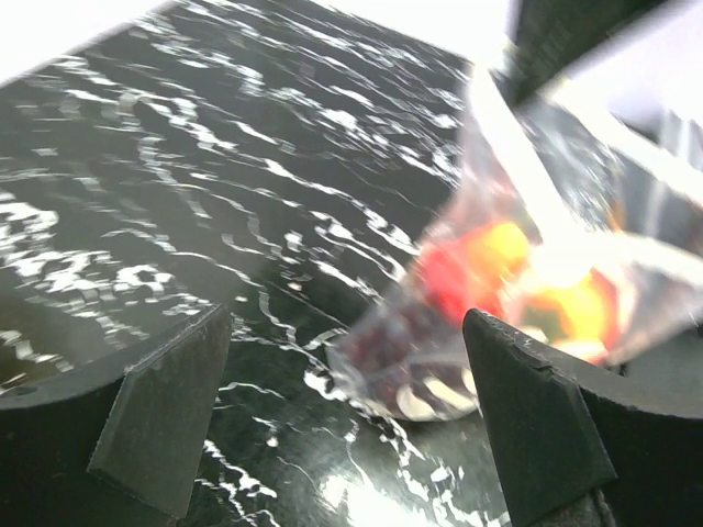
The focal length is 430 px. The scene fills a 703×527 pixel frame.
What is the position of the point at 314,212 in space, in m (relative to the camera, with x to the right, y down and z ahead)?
(-0.040, -0.057, 0.447)

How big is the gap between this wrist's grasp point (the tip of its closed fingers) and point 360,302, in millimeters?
243

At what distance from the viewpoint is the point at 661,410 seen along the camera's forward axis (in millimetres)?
62

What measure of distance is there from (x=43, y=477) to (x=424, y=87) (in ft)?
2.085

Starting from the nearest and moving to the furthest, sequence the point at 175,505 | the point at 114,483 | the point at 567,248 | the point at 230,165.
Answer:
the point at 114,483 → the point at 175,505 → the point at 567,248 → the point at 230,165

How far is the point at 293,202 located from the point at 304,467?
258 mm

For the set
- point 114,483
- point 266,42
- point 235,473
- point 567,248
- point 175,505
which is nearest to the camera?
point 114,483

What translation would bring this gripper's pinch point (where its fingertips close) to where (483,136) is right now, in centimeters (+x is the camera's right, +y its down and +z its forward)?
(5.6, -7.3, 2.6)

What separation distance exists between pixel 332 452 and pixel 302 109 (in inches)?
16.25

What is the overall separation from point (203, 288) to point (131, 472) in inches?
12.07

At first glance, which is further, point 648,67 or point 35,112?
point 648,67

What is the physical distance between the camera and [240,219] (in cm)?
43.0

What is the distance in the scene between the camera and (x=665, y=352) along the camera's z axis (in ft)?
1.306

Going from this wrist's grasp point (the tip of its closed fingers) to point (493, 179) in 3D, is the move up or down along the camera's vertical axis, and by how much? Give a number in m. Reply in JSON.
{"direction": "up", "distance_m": 0.056}

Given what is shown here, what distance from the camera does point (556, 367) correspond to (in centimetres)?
9.1

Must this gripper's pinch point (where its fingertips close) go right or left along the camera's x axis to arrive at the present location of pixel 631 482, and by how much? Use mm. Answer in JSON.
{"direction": "right", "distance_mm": 41}

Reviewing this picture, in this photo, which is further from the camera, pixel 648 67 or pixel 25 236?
pixel 648 67

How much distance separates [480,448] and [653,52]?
2.071 ft

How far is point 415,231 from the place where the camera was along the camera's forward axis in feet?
1.476

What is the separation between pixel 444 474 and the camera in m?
0.315

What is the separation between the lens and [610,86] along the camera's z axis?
2.129 ft

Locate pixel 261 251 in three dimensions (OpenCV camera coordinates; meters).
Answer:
(-0.087, -0.015, 0.410)

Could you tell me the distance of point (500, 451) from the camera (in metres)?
0.113

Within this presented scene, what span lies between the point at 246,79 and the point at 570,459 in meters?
0.597

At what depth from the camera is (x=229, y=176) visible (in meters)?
0.461

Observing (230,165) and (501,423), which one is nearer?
(501,423)

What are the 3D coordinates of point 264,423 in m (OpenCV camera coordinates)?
(-0.067, 0.117, 0.320)
